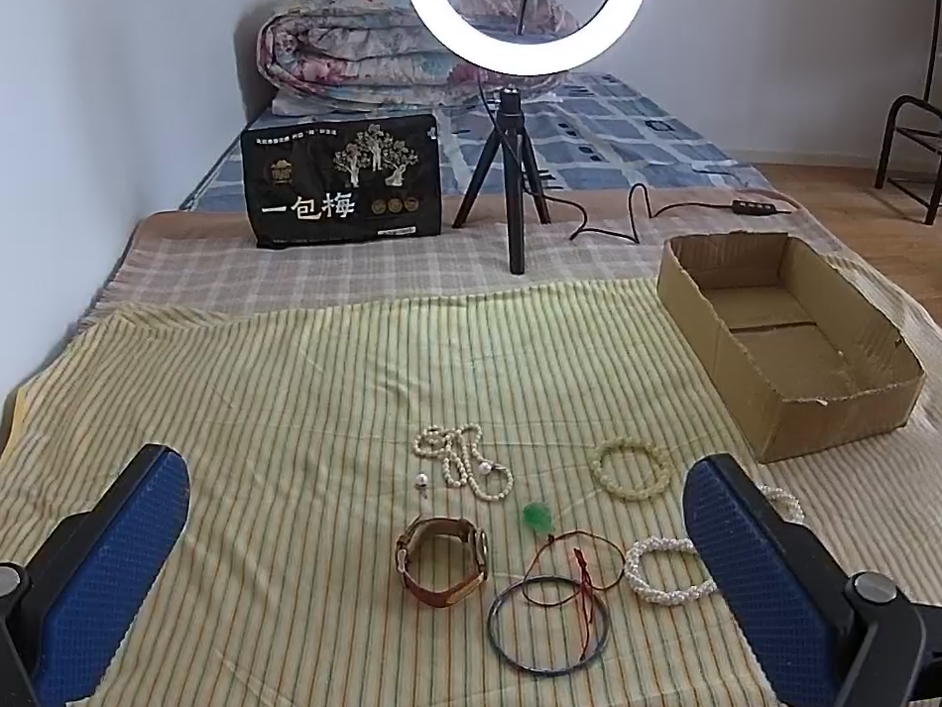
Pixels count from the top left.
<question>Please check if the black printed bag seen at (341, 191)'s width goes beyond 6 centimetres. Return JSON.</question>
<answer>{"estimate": true}</answer>
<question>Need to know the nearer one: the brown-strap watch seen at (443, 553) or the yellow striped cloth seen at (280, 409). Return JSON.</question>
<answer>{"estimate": "brown-strap watch"}</answer>
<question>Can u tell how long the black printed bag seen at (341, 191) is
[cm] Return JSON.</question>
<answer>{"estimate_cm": 23.8}</answer>
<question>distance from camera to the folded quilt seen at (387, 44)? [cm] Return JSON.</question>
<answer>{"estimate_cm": 131.3}</answer>
